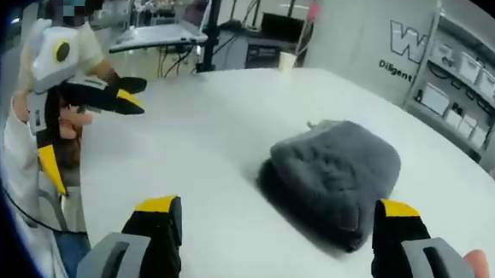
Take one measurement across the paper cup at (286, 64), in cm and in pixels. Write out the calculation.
Real size ≈ 8.9 cm
Opposite edges: (286, 73), (288, 52)
Apparent size = sqrt((288 - 286)^2 + (73 - 52)^2) = 21 px
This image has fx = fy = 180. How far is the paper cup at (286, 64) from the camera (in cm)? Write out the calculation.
Distance from the camera = focal length * real size / apparent size = 180 * 8.9 / 21 = 76.3 cm
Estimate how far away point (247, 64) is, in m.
2.229
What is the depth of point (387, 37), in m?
1.985
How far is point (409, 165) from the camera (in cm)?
35.9
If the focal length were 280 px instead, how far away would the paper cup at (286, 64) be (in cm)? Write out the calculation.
Distance from the camera = focal length * real size / apparent size = 280 * 8.9 / 21 = 118.7 cm
